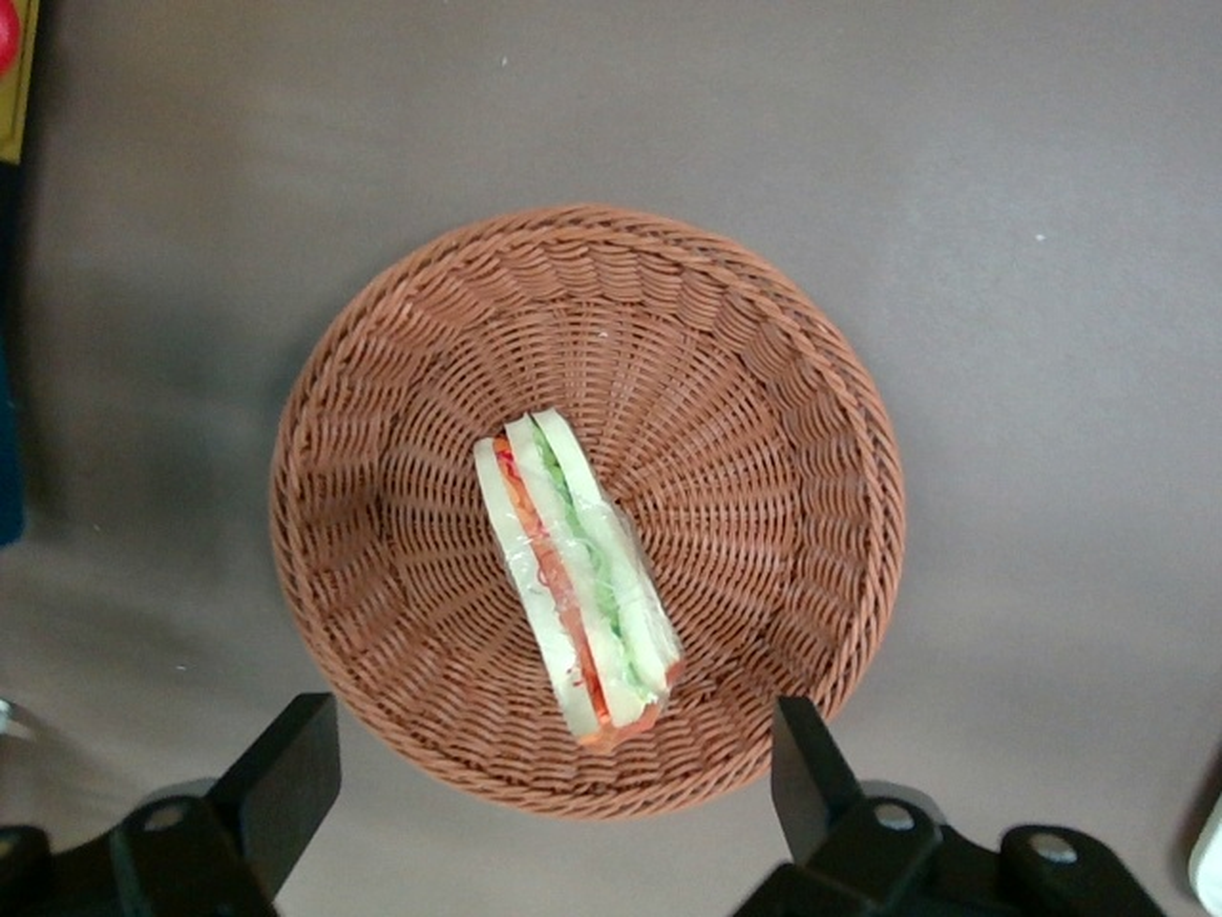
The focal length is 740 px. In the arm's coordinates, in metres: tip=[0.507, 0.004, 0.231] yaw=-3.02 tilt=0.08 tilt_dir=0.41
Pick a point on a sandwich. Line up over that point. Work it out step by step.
Sandwich: at (575, 583)
Spot straight below the gripper: (614, 520)
Offset right in the picture ~ -0.015 m
Offset up in the picture ~ -0.020 m
Picture right, in the arm's axes = (cos(yaw), sin(yaw)) = (cos(-3.02), sin(-3.02)) = (-0.993, -0.121)
Picture up, in the arm's axes = (-sin(yaw), cos(yaw)) = (0.121, -0.993)
Move = offset right * picture right + offset up * picture up = -0.015 * (-0.993, -0.121) + (-0.020) * (0.121, -0.993) = (0.012, 0.022) m
Target = tip + move = (0.507, 0.004) + (0.012, 0.022) = (0.519, 0.026) m
Distance to move = sqrt(0.012**2 + 0.022**2) = 0.025 m
Lined up before the move (within 0.02 m)? 0.025 >= 0.02, so no
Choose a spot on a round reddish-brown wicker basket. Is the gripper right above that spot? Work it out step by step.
Round reddish-brown wicker basket: at (382, 383)
Spot straight below the gripper: (614, 520)
Offset right in the picture ~ -0.116 m
Offset up in the picture ~ 0.055 m
Picture right, in the arm's axes = (cos(yaw), sin(yaw)) = (cos(-3.02), sin(-3.02)) = (-0.993, -0.121)
Picture up, in the arm's axes = (-sin(yaw), cos(yaw)) = (0.121, -0.993)
Move = offset right * picture right + offset up * picture up = -0.116 * (-0.993, -0.121) + 0.055 * (0.121, -0.993) = (0.122, -0.041) m
Target = tip + move = (0.507, 0.004) + (0.122, -0.041) = (0.629, -0.037) m
Distance to move = sqrt(0.122**2 + (-0.041)**2) = 0.129 m
Lined up (within 0.02 m)? 0.129 >= 0.02, so no
